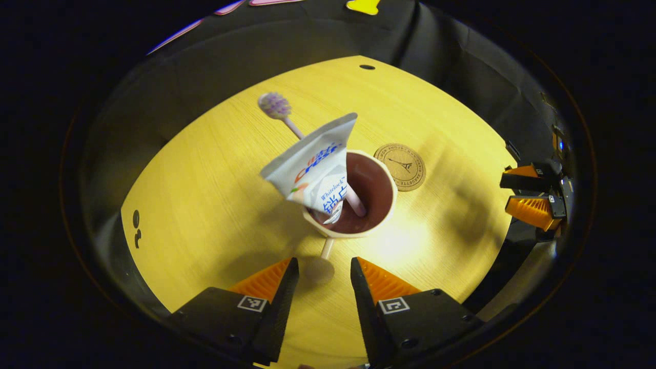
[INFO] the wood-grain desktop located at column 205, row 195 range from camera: 211 mm.
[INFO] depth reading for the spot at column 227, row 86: 266 mm.
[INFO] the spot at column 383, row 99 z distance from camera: 313 mm.
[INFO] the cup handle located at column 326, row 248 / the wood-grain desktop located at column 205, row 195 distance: 209 mm.
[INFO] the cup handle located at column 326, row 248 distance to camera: 186 mm.
